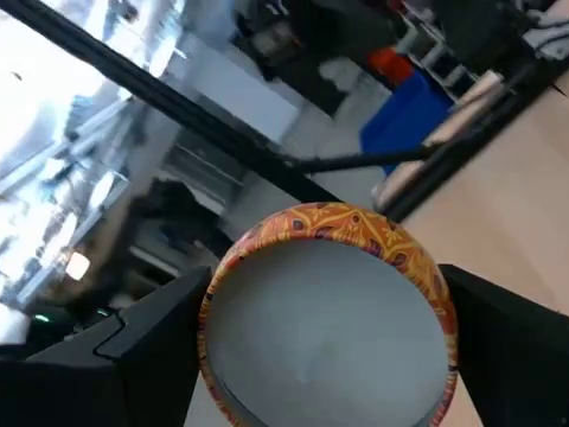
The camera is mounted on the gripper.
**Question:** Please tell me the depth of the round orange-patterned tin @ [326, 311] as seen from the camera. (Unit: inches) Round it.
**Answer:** 3 inches

